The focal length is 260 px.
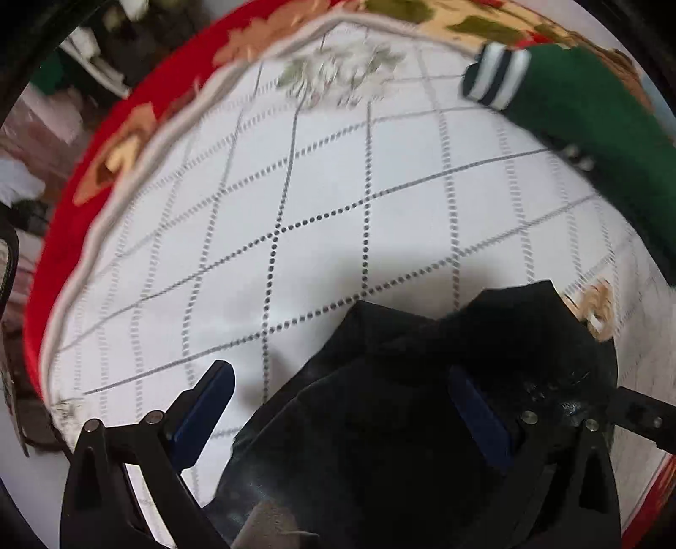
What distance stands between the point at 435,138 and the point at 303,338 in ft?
0.535

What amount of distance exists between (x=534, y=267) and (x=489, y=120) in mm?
127

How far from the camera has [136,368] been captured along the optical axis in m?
0.152

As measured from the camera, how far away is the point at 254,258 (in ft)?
0.510

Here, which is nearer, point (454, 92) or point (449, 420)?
point (449, 420)

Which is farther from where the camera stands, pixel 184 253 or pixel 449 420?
pixel 184 253

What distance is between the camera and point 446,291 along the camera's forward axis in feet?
0.451

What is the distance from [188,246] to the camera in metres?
0.164

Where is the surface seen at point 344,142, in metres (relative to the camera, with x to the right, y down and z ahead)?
(0.003, -0.102, 0.164)

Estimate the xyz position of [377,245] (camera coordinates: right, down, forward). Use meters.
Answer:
(0.021, -0.023, 0.147)

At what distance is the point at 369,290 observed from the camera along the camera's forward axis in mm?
143

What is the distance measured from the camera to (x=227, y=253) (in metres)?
0.159

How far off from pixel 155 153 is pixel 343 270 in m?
0.233

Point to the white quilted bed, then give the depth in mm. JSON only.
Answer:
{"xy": [338, 190], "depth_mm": 157}

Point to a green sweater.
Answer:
(592, 126)

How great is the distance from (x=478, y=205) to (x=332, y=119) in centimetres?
12.4

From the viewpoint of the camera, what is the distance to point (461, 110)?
0.161 metres

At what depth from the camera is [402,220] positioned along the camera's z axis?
14.8 centimetres
